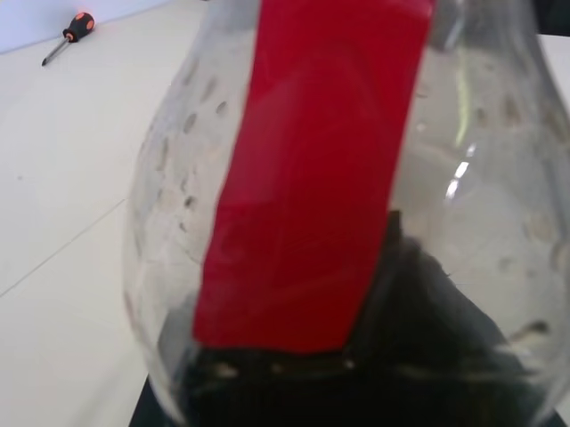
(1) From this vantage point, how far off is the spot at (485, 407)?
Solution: 3.2 in from the camera.
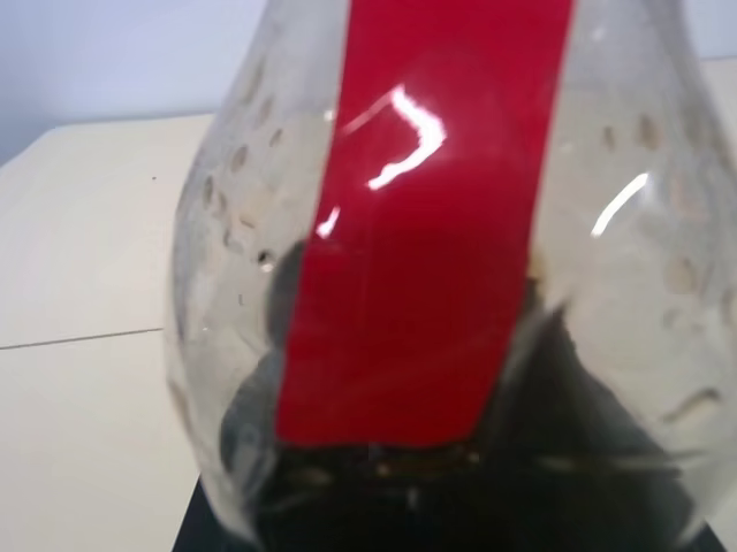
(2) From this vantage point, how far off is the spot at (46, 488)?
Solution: 7.9 in from the camera.
